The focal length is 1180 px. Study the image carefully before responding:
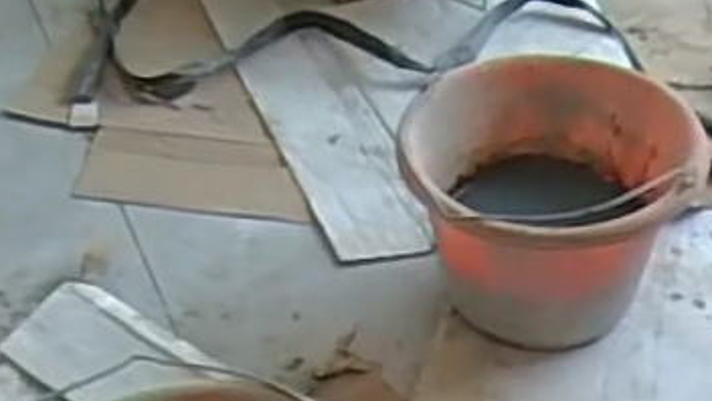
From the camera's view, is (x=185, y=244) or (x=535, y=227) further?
(x=185, y=244)

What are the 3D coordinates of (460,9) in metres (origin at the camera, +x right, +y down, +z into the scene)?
(0.125, -0.230, 1.410)

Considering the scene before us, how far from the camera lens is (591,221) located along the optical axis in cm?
81.8

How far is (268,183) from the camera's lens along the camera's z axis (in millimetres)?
1149

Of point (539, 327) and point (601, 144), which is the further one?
point (601, 144)

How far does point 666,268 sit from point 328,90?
0.427 metres

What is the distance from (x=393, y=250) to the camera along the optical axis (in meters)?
1.054

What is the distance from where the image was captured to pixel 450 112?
0.979 meters

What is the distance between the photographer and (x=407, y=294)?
1.012m

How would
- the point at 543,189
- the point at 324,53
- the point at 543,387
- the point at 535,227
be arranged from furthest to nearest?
1. the point at 324,53
2. the point at 543,189
3. the point at 543,387
4. the point at 535,227

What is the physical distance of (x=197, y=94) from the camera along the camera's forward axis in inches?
49.84

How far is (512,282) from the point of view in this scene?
867 mm

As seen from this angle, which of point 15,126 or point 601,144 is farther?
point 15,126

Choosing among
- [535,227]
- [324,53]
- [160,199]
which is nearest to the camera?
[535,227]

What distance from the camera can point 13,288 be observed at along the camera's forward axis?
104.6cm

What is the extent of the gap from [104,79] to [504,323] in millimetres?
569

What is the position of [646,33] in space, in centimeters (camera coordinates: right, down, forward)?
(33.7, -19.5, 134.1)

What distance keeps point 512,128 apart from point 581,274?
199 mm

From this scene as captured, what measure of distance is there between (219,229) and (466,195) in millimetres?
233

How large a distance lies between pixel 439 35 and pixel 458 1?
111 millimetres

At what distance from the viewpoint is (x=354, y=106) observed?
1.233 m

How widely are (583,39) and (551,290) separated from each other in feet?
1.718

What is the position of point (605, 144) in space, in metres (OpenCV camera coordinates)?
(0.217, -0.048, 1.010)
